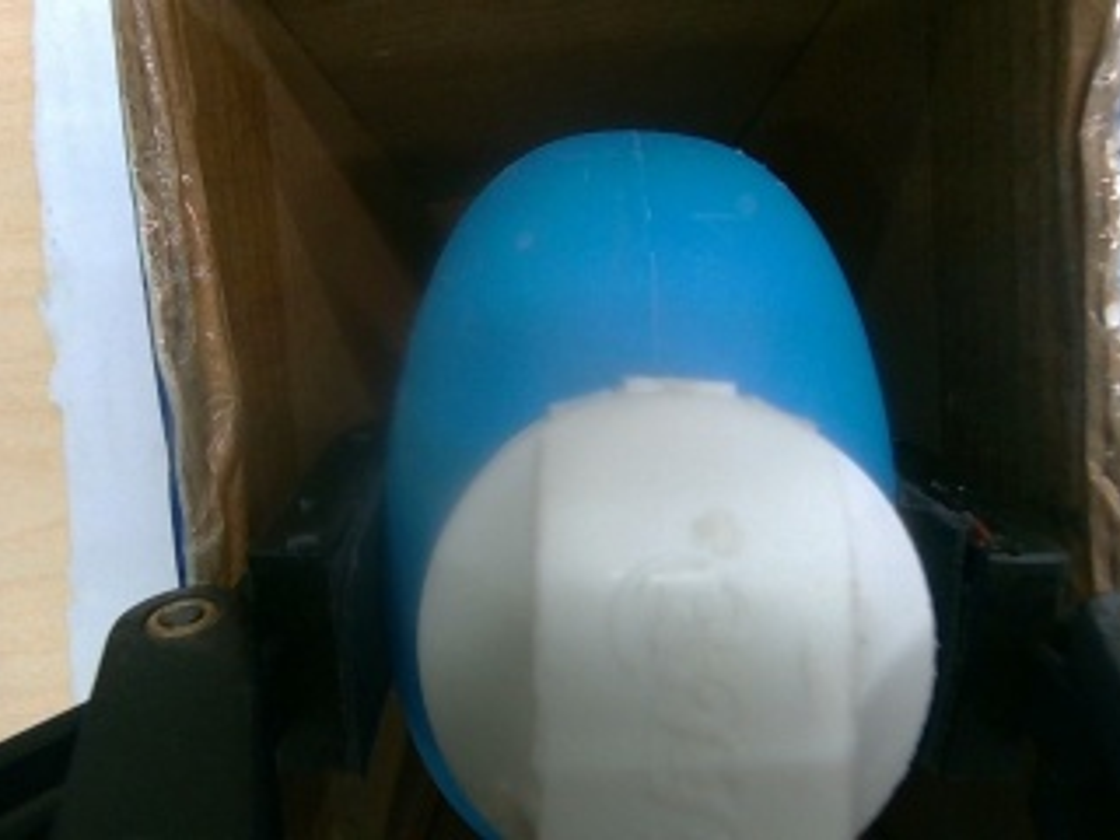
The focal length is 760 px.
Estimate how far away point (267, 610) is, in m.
0.068
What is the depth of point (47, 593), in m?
0.259
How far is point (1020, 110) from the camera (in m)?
0.083
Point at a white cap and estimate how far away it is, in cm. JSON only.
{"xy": [680, 621], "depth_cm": 5.5}
